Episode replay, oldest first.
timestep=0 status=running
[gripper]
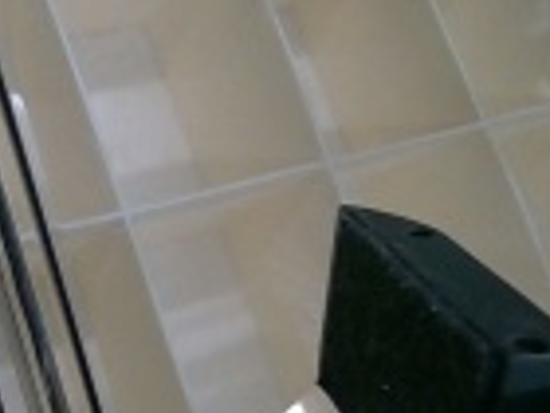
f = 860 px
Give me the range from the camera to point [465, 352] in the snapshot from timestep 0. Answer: Around 85 mm
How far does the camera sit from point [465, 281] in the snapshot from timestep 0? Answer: Around 94 mm
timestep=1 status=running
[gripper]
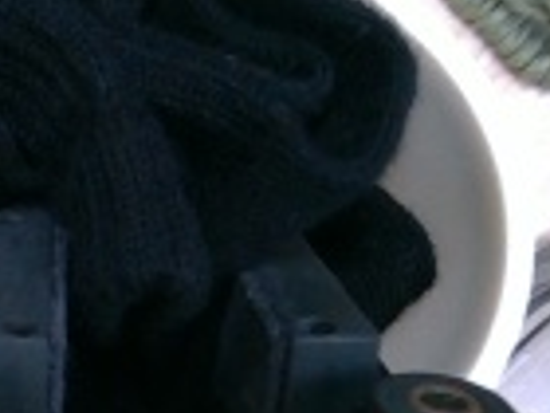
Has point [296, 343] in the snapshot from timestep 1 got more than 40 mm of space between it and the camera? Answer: Yes
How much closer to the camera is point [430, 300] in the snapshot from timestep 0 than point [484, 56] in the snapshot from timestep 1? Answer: 97 mm
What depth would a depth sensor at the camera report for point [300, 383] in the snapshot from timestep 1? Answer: Around 75 mm
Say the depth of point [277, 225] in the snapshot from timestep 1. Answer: Around 86 mm
